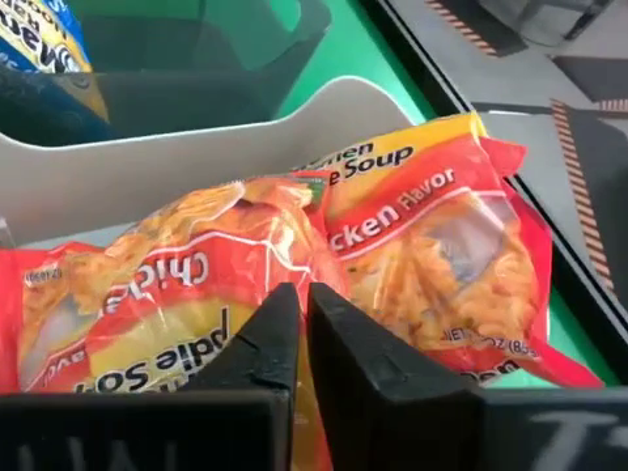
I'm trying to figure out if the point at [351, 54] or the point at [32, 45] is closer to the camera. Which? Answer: the point at [32, 45]
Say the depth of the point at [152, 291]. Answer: 11.6 cm
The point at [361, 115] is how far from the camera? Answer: 19.6 cm
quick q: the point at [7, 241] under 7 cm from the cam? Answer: no
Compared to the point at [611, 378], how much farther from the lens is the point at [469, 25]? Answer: 240.7 cm
